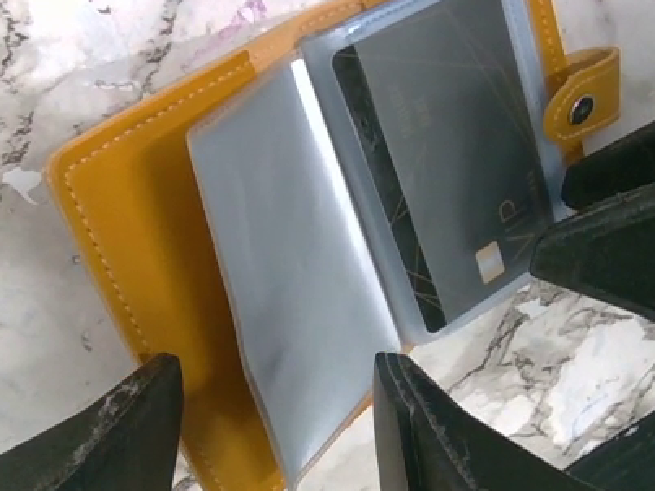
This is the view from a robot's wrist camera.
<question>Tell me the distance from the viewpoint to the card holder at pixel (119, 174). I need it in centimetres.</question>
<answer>13.3 cm</answer>
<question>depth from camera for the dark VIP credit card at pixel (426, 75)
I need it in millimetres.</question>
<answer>183 mm</answer>
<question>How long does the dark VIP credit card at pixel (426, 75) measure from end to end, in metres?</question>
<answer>0.083 m</answer>
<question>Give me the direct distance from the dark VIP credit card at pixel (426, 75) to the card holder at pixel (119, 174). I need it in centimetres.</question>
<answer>8.9 cm</answer>
